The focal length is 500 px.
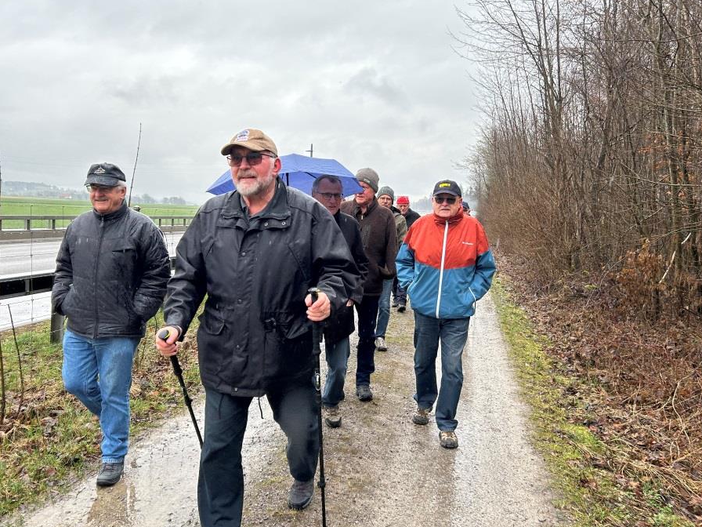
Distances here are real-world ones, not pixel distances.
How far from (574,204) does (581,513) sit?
9.66 meters

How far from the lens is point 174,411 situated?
4802 millimetres

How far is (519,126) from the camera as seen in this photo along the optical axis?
19259mm

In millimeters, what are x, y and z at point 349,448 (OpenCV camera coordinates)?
(-11, 1552, 4152)

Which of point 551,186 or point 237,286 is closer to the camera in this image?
point 237,286

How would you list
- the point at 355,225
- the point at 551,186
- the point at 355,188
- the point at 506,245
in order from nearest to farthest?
the point at 355,225 → the point at 355,188 → the point at 551,186 → the point at 506,245

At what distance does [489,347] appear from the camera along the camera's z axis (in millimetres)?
7691

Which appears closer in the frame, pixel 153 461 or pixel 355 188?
pixel 153 461

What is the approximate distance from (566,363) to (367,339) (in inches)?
132

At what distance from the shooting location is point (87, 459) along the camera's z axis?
12.6 ft

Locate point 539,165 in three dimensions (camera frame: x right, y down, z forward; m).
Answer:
(5.41, -2.82, 14.44)

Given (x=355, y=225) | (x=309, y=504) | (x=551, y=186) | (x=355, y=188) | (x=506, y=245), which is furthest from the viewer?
(x=506, y=245)

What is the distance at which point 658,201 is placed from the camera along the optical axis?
7.21 m

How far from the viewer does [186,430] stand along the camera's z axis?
4.40 metres

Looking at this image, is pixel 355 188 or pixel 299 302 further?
pixel 355 188

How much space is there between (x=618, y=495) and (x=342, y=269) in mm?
2715

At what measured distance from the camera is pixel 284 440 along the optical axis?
4.25 meters

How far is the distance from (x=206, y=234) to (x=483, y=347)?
5909 mm

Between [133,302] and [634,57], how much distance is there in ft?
28.3

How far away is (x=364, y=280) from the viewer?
14.6ft

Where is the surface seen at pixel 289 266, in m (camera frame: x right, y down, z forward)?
(-0.33, 0.02, 2.67)

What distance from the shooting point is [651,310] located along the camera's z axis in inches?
304

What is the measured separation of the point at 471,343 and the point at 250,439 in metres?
4.62
